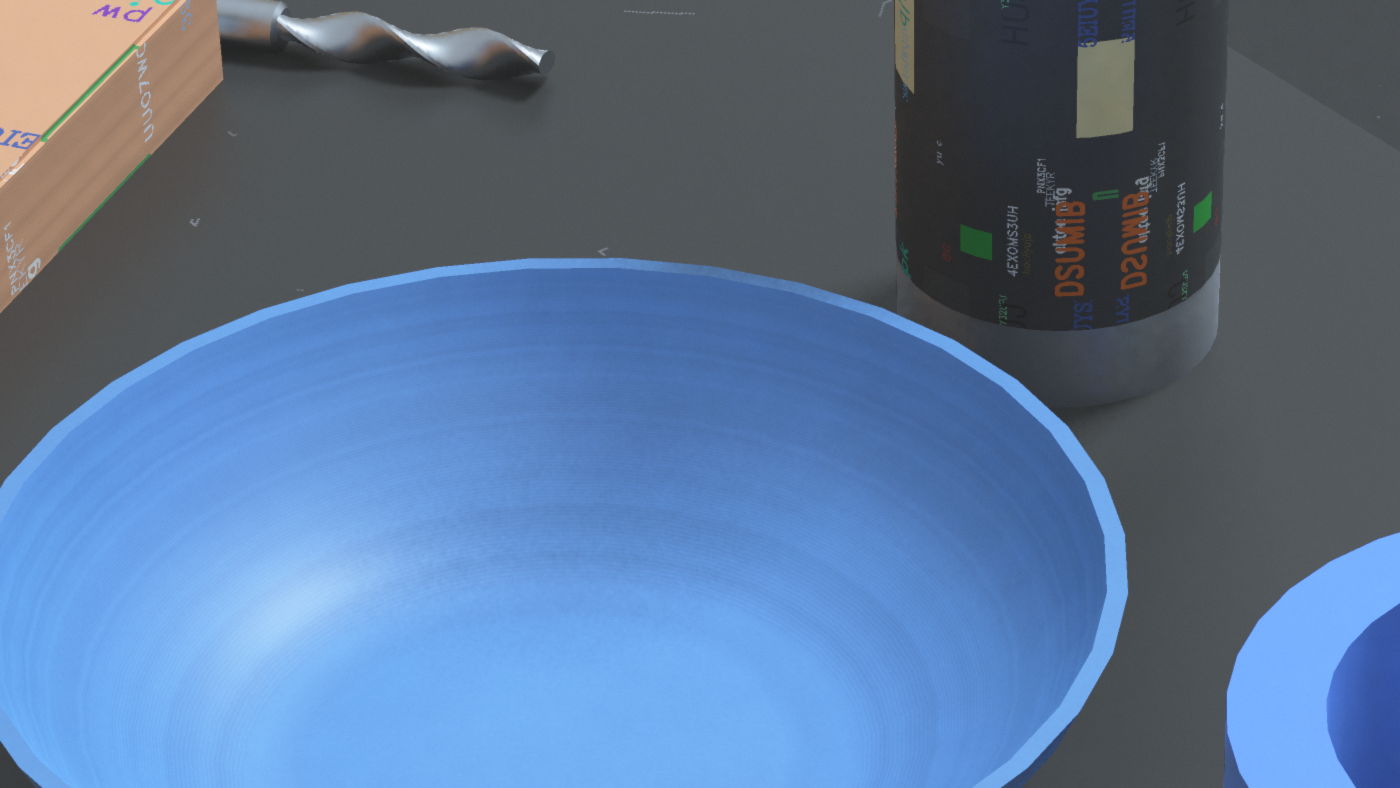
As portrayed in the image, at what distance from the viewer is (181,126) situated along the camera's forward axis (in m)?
0.946

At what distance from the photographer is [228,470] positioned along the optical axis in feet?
2.658

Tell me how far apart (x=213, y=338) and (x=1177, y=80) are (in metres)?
0.160

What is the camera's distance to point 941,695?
30.54 inches

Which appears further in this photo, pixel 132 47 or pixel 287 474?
pixel 132 47

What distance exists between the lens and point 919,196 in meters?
0.854

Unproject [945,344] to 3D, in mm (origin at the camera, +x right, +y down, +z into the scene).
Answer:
(38, -8, 805)

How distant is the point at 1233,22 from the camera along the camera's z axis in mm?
2762

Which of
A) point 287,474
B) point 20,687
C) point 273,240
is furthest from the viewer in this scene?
point 273,240

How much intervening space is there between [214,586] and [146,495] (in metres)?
0.017

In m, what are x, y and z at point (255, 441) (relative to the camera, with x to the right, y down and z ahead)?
(-0.070, 0.007, 0.814)

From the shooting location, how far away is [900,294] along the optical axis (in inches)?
34.44

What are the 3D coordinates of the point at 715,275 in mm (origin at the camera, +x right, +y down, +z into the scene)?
(2, -19, 823)

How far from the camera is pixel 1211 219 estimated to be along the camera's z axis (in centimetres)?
85.8

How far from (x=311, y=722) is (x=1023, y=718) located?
4.36 inches

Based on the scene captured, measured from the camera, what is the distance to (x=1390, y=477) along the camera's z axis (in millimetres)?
841

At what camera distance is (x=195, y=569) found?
2.624 feet

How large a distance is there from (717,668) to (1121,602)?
77mm

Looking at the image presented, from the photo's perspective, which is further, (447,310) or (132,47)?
(132,47)

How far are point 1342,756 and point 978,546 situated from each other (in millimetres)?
81

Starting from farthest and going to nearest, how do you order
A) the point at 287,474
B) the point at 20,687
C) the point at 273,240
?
the point at 273,240 → the point at 287,474 → the point at 20,687

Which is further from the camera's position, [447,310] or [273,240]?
[273,240]

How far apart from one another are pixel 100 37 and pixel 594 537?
0.165 m
